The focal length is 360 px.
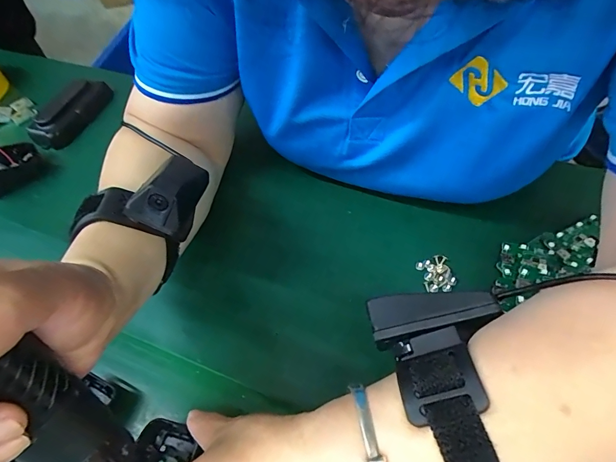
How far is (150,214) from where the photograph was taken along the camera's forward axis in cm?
21.1

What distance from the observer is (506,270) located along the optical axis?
290 mm

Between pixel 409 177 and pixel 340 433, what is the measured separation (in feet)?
0.668

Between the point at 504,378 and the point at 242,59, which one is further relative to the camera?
the point at 242,59

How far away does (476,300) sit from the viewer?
0.659 feet

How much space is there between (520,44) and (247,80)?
0.178 metres

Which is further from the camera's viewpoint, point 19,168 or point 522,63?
point 19,168

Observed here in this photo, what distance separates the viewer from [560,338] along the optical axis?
6.04 inches

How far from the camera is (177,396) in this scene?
0.274 meters

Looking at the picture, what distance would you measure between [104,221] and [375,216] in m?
0.229

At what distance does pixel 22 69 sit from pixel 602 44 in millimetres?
646

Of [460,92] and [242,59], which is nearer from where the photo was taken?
[460,92]

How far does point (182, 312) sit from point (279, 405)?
0.353ft

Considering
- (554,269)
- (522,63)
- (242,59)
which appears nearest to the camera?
(522,63)

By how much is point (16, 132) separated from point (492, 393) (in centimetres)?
57.7

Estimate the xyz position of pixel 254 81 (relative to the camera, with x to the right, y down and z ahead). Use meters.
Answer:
(-0.039, -0.111, 0.269)

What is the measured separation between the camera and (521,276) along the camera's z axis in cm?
28.0

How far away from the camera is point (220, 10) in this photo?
23.9 cm

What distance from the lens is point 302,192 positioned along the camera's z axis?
376 mm

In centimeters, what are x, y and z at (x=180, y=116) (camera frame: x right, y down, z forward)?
(-10.7, -9.6, 30.7)

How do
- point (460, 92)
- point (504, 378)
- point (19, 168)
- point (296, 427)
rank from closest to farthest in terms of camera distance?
1. point (504, 378)
2. point (296, 427)
3. point (460, 92)
4. point (19, 168)

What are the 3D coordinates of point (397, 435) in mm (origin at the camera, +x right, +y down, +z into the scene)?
(39, 89, 158)

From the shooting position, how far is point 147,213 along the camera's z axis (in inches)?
8.27
